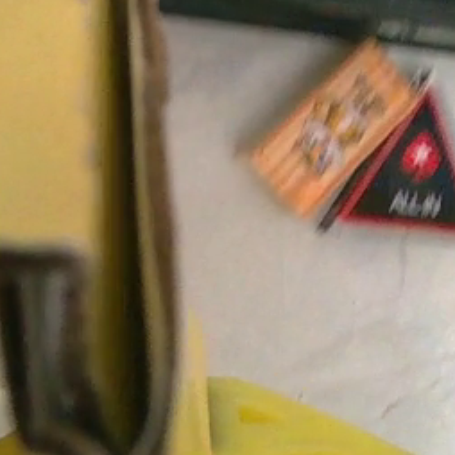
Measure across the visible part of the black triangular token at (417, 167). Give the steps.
Actual size ≈ 5.0 cm
Endpoints: (411, 227), (427, 87)
Size in pixels = √((427 − 411)² + (227 − 87)²) = 141 px
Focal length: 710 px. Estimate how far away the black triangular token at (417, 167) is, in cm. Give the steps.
Depth = focal length × actual size ÷ size in pixels = 710 × 5.0 ÷ 141 = 25.2 cm
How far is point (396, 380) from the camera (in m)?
0.258
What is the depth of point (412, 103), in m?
0.243
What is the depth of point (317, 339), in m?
0.249
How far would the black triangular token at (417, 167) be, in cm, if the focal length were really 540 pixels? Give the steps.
Depth = focal length × actual size ÷ size in pixels = 540 × 5.0 ÷ 141 = 19.1 cm
